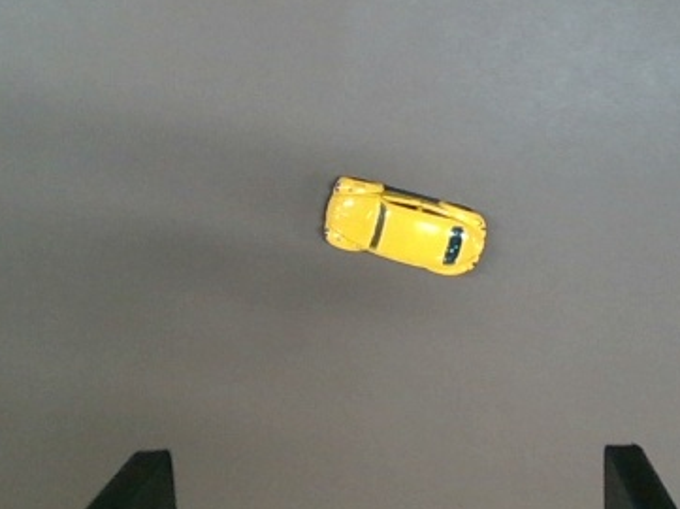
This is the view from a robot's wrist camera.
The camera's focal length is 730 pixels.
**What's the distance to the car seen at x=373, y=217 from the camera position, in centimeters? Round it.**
It's about 45 cm away.

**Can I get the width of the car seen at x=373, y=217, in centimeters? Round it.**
About 4 cm, judging by the image.

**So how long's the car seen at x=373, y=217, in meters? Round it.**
I'd say 0.10 m.

